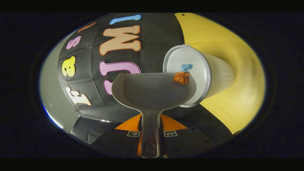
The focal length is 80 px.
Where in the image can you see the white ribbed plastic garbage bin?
(214,73)

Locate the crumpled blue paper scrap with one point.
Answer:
(186, 67)

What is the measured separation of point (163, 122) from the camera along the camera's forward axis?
0.314ft

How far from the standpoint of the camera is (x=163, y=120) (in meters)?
0.105

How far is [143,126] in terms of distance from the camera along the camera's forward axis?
93mm

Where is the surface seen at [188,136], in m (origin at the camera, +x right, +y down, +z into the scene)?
(0.036, 0.057, 0.052)

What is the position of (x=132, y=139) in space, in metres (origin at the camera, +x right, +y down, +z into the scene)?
(-0.019, 0.059, 0.054)

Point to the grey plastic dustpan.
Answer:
[152, 92]

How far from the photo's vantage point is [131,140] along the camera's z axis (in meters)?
0.052

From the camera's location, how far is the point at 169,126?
84 mm

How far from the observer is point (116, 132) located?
0.205 ft

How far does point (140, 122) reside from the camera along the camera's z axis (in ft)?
0.323

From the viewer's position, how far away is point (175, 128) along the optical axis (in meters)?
0.081

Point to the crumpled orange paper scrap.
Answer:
(181, 78)
